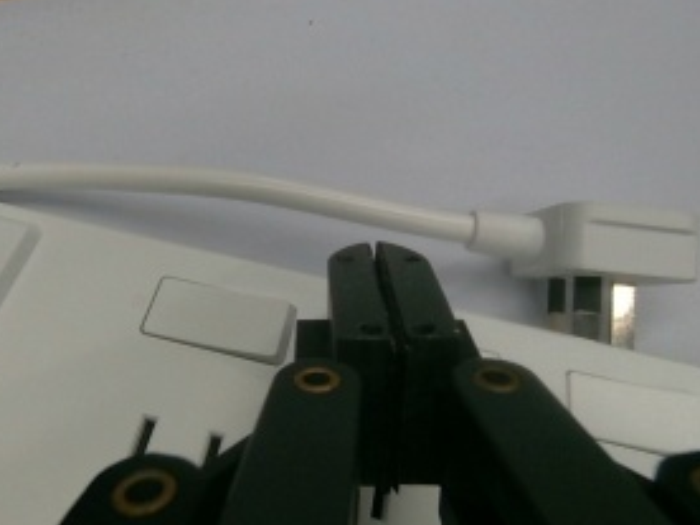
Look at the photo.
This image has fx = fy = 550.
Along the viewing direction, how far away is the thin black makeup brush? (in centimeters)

Not in the image

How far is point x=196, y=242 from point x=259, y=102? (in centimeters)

5.9

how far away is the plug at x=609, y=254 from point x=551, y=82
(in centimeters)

10.8

